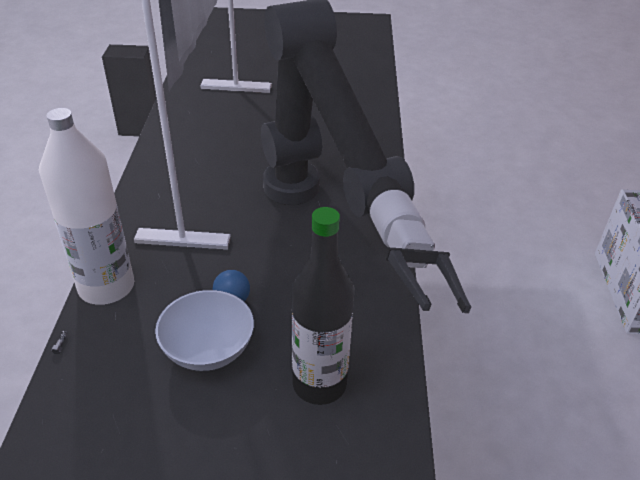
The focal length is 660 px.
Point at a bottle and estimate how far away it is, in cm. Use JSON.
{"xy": [322, 316], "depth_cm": 77.1}
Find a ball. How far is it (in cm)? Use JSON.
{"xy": [233, 284], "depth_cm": 98.3}
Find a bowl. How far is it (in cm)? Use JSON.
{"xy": [204, 329], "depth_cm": 97.8}
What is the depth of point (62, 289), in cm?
211.7
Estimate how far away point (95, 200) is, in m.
0.897
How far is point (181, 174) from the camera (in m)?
1.272
